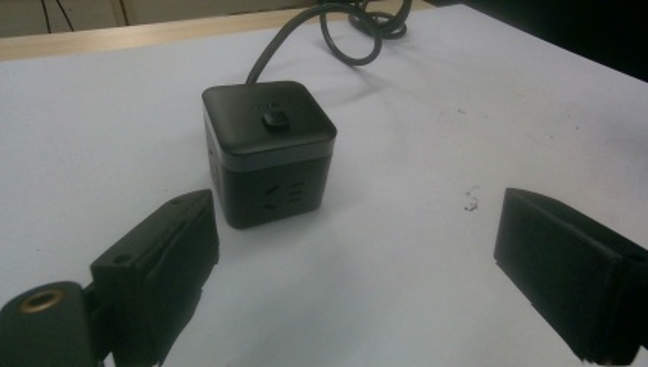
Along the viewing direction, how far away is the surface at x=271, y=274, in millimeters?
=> Approx. 172 millimetres
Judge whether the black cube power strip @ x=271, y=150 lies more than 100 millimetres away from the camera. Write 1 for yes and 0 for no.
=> 1
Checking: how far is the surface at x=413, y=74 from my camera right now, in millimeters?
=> Approx. 363 millimetres
